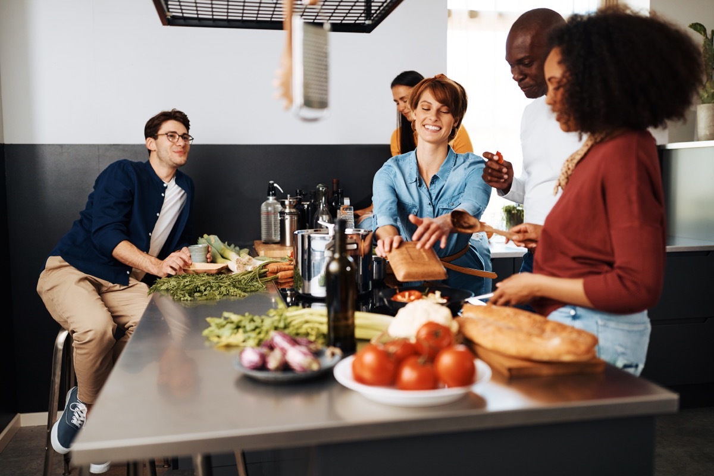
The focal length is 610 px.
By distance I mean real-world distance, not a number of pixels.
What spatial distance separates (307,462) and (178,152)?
2.43 meters

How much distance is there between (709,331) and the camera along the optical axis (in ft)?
12.5

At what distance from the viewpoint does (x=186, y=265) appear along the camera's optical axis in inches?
108

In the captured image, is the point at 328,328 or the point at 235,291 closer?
the point at 328,328

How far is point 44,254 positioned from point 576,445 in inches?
132

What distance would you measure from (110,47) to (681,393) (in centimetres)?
407

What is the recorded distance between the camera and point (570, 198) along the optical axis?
1.43 meters

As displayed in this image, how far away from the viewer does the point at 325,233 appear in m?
2.09

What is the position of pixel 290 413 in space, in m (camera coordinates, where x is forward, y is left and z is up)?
(1.11, 0.12, -0.32)

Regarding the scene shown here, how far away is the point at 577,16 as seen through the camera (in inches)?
58.8

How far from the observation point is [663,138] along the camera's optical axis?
4.38 metres

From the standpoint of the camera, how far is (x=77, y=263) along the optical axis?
3.11m

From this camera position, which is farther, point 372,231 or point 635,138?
point 372,231

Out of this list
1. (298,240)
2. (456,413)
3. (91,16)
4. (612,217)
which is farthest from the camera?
(91,16)

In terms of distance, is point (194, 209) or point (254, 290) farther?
point (194, 209)

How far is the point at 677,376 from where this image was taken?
3797mm

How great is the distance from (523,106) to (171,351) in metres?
3.76

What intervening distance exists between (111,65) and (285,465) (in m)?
2.92

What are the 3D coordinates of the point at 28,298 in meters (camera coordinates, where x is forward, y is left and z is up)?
(3.64, 1.95, -0.36)

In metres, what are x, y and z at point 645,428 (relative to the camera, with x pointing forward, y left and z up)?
(1.21, -0.57, -0.37)

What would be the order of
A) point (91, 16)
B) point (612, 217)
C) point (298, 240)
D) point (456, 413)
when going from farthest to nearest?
1. point (91, 16)
2. point (298, 240)
3. point (612, 217)
4. point (456, 413)

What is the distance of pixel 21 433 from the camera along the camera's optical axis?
3.58 metres

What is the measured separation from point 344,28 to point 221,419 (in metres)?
1.50
